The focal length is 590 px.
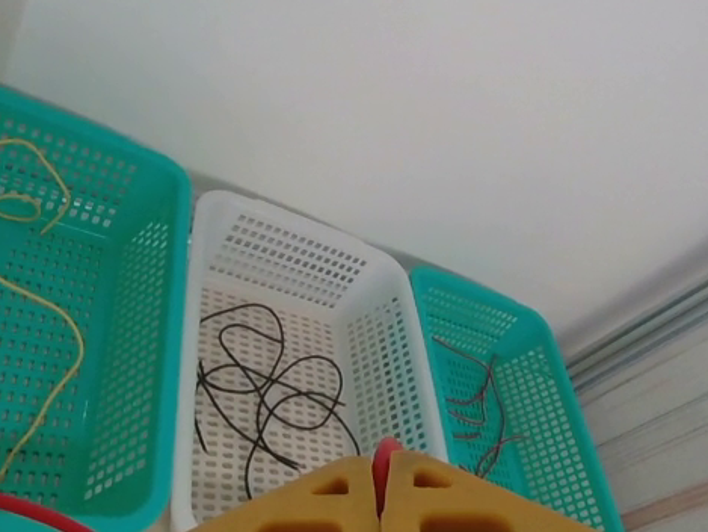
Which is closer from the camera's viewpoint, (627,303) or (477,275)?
(477,275)

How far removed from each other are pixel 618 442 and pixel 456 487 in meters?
0.964

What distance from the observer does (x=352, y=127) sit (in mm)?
653

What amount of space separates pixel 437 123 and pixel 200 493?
446 millimetres

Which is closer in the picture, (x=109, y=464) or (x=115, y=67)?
(x=109, y=464)

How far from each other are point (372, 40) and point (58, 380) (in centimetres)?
41.8

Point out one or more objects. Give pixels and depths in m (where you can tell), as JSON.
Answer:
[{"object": "white basket", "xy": [292, 259], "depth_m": 0.665}, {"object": "red cable", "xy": [18, 501]}]

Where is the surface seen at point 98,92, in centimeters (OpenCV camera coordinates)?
(-25.7, -17.5, 59.9)

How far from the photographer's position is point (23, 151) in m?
0.531

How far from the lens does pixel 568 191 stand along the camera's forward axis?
760 millimetres

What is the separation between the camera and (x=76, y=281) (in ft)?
1.813

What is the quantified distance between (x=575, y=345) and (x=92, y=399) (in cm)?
80.4

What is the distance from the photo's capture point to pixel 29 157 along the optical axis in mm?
535

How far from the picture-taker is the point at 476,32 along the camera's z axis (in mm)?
576

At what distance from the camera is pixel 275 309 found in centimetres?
68.2

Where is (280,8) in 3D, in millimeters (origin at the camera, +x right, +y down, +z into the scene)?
(-68, -239, 546)

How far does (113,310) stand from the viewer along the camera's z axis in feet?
1.798

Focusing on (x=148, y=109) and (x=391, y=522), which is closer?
(x=391, y=522)
